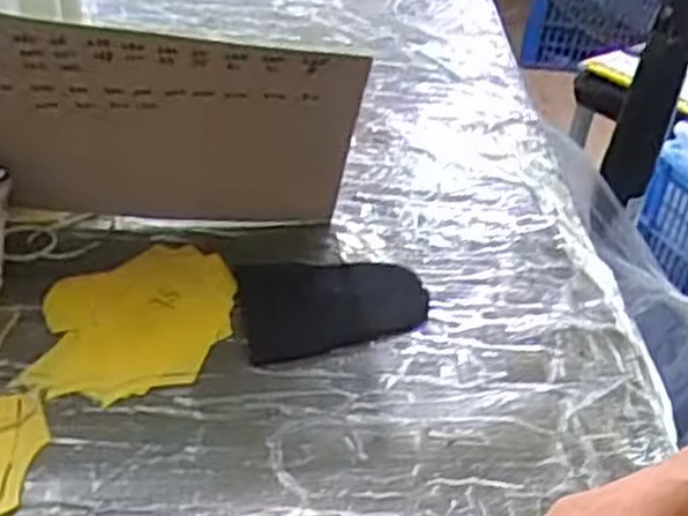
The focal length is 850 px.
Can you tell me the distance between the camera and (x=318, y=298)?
57.4cm

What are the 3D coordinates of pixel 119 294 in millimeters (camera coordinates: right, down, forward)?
(-143, 24, 561)

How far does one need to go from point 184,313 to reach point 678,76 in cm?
64.5

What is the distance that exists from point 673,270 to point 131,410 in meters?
0.915

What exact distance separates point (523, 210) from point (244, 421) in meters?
0.309

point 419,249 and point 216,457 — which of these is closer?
point 216,457

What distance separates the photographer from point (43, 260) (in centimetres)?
60.1

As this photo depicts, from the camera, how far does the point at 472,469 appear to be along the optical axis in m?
0.460

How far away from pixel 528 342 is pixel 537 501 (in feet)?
0.429

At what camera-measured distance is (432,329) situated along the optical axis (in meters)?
0.558

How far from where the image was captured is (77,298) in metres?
0.559

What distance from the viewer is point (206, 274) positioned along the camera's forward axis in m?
0.585

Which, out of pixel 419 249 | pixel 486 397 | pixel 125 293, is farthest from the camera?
pixel 419 249

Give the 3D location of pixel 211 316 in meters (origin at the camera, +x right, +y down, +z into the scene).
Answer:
(-0.084, 0.038, 0.555)

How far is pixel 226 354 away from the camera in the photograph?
20.81 inches

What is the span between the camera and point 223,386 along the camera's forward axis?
1.665 feet

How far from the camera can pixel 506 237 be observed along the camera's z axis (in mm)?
647

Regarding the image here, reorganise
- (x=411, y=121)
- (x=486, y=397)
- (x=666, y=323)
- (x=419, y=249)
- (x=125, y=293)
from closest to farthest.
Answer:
(x=486, y=397) < (x=125, y=293) < (x=419, y=249) < (x=411, y=121) < (x=666, y=323)

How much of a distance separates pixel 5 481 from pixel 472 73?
63.9 cm

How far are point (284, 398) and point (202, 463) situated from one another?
0.064 m

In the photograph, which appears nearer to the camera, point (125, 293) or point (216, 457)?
point (216, 457)

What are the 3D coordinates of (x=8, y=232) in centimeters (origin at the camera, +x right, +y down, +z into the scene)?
(-22.8, -1.7, 60.9)

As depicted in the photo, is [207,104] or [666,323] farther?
[666,323]
